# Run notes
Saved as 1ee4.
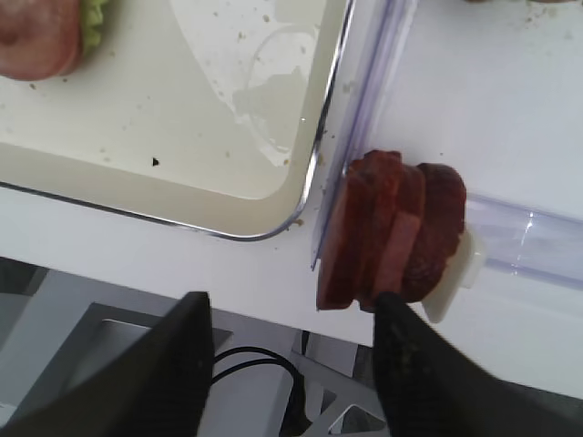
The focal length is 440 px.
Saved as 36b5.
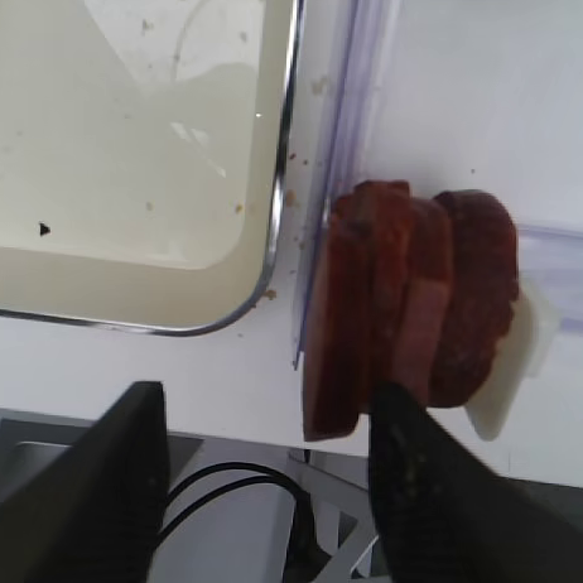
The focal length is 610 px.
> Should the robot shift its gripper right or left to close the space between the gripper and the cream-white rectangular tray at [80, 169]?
Left.
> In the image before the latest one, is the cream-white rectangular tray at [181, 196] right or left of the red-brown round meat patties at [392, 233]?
Left.
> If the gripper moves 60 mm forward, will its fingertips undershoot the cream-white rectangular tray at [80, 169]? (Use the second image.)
Yes.
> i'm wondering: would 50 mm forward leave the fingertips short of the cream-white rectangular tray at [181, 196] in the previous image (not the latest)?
Yes.
